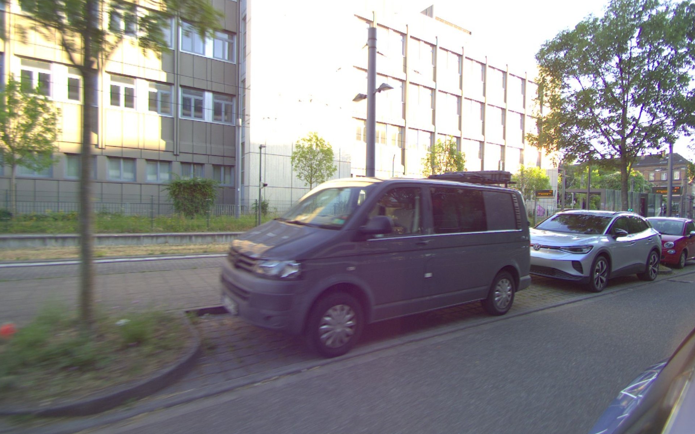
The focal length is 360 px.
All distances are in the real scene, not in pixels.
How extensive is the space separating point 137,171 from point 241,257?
24.2 m

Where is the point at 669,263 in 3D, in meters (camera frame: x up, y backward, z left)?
(-1.29, -10.48, -9.22)

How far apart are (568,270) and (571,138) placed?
5.79 metres

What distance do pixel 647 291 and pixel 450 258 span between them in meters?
5.52

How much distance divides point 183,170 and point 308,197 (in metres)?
24.3

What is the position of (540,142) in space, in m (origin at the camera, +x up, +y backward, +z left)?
(2.33, -11.78, -6.27)

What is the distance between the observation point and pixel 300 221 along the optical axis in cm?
423

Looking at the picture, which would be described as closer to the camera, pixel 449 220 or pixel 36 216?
pixel 449 220

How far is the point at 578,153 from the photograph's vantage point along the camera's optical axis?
11.1 m

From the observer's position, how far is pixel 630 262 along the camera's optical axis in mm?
7958

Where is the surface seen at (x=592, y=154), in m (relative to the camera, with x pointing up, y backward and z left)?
(1.85, -11.23, -7.58)

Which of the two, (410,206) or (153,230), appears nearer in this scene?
(410,206)

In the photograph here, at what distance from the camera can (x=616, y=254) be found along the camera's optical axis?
24.8 ft

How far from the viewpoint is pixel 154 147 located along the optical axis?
24591 millimetres

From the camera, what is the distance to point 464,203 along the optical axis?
16.5 ft

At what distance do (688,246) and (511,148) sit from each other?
40.1 metres

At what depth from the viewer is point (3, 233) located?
13921 millimetres

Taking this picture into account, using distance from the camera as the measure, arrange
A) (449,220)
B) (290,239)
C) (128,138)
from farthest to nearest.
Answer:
1. (128,138)
2. (449,220)
3. (290,239)

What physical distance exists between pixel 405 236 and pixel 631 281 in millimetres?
7176

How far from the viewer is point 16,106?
52.5ft

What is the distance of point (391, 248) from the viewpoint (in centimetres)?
410

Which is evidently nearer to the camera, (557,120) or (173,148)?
(557,120)

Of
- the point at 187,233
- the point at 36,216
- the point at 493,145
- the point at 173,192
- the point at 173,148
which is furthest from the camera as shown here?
the point at 493,145
